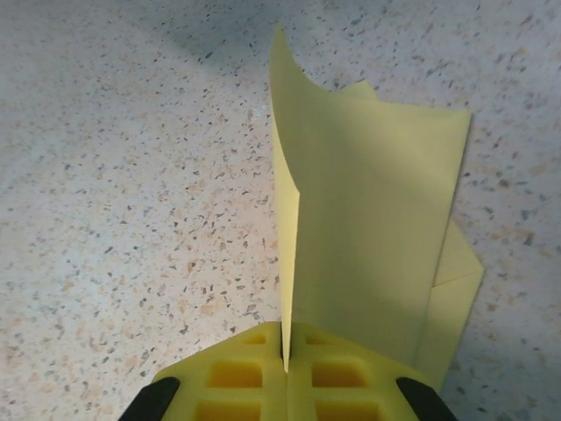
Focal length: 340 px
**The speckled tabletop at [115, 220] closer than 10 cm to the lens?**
no

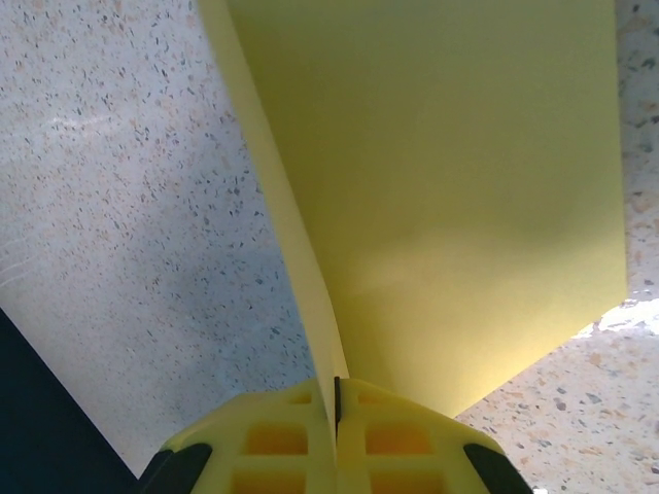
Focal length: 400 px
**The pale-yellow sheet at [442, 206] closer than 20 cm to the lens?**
yes

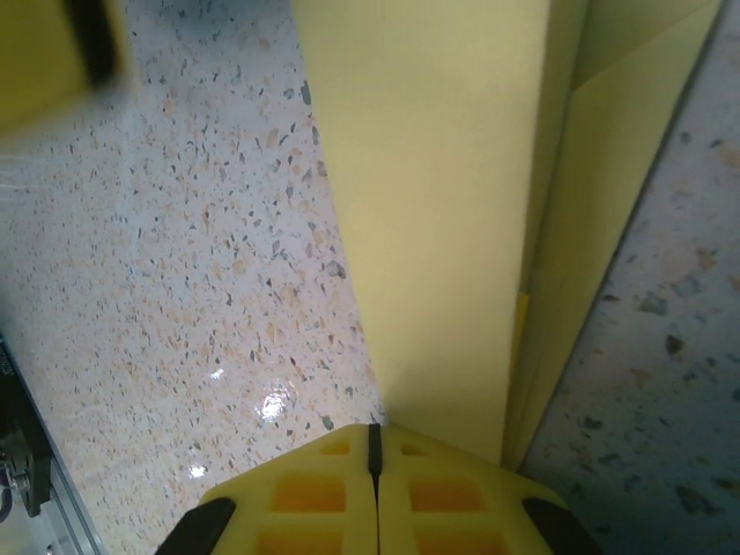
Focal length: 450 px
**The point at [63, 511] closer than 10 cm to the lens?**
no

